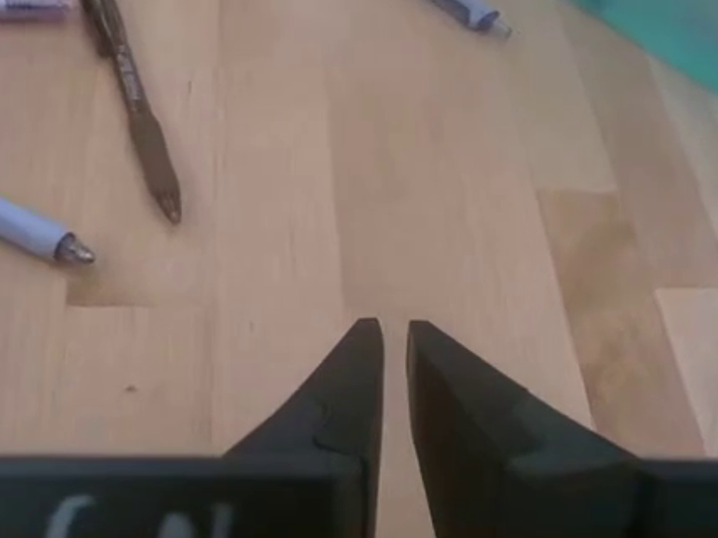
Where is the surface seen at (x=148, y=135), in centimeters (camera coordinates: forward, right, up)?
(20.9, -8.1, 5.2)

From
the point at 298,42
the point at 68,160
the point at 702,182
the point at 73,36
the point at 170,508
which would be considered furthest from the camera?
the point at 702,182

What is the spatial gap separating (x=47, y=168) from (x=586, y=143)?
240mm

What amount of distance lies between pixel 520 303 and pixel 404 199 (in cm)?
6.4

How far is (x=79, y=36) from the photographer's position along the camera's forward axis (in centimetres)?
22.3

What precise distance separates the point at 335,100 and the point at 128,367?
142mm

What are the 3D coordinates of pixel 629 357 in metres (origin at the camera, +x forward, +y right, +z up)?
(0.225, 0.110, -0.036)

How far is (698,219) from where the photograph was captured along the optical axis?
0.883 feet

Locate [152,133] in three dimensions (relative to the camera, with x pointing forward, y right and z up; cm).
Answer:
(20.9, -8.0, 5.3)

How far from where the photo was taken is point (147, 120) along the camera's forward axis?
21.1 centimetres

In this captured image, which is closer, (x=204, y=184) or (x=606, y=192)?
(x=204, y=184)

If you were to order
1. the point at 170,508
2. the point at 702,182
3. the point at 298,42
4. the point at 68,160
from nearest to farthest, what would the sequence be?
the point at 170,508
the point at 68,160
the point at 298,42
the point at 702,182

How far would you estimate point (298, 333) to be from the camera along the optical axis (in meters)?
0.19

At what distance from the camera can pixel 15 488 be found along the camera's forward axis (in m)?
0.03

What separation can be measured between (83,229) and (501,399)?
0.17 m

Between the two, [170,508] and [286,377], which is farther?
[286,377]

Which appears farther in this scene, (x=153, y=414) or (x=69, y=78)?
(x=69, y=78)

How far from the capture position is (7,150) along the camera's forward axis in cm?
19.5

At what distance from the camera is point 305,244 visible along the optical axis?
210 millimetres

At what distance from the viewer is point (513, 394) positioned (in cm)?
7.5

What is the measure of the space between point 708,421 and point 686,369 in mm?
21

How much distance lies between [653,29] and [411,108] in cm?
16.4

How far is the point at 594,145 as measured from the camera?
0.895 feet
